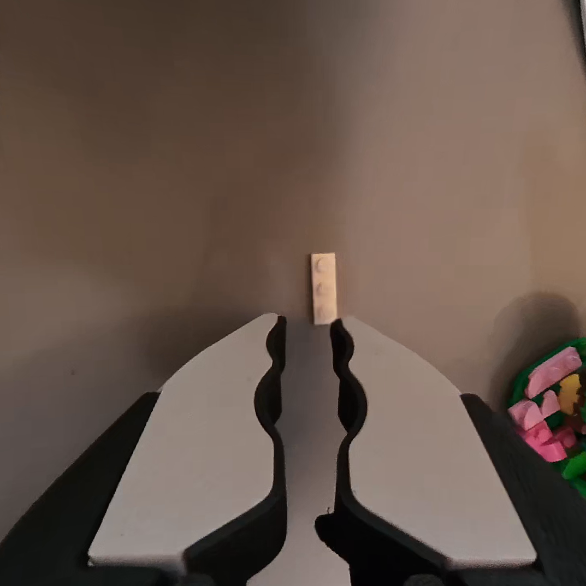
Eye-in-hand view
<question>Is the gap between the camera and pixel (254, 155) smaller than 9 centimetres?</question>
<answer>No.</answer>
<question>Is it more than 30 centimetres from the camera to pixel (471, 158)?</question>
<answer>No.</answer>
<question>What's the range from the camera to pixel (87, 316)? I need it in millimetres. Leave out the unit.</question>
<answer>149</answer>
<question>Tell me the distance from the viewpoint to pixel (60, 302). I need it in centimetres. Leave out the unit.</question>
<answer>14.8</answer>
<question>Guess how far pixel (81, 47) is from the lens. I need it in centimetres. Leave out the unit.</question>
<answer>14.4</answer>
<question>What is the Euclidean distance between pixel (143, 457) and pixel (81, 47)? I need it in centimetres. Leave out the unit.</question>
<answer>12.5</answer>
